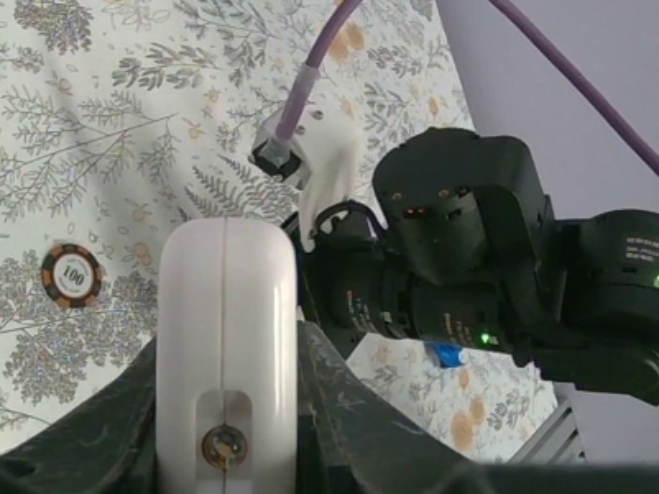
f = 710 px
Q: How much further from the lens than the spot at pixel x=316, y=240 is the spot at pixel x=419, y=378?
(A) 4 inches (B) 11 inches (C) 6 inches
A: B
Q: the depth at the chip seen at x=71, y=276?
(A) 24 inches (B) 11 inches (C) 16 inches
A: C
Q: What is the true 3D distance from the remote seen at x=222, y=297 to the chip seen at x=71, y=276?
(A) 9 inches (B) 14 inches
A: B
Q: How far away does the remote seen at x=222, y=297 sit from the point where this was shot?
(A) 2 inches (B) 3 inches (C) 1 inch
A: B
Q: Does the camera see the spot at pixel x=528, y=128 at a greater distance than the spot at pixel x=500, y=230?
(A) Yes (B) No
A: A
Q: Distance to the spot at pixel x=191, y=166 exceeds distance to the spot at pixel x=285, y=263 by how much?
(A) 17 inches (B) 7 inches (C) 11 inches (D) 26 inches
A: A
